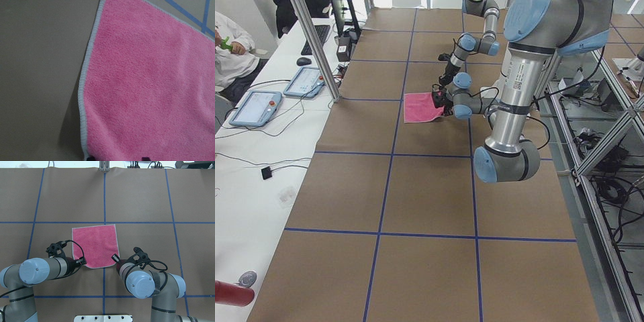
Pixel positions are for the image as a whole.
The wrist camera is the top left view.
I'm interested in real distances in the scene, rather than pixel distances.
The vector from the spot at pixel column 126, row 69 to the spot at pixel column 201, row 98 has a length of 134 millimeters.
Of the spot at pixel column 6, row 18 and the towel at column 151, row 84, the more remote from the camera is the towel at column 151, row 84.
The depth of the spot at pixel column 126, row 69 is 198 millimeters.
